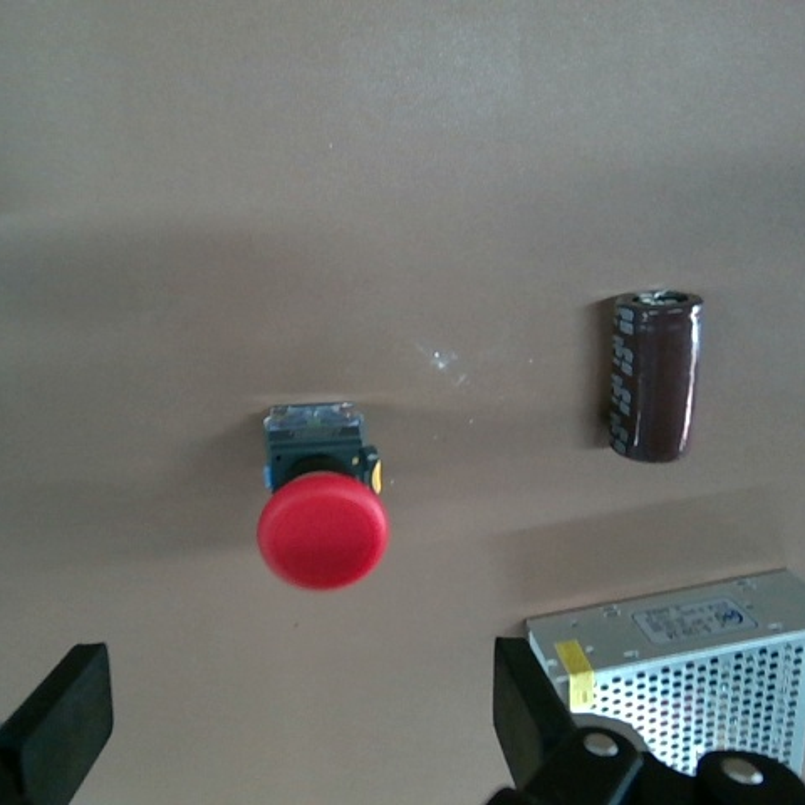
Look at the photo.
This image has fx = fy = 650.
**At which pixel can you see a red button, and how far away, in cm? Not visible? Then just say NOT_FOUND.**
<322, 529>, 18.9cm

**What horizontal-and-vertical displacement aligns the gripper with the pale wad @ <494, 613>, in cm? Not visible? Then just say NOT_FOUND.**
NOT_FOUND

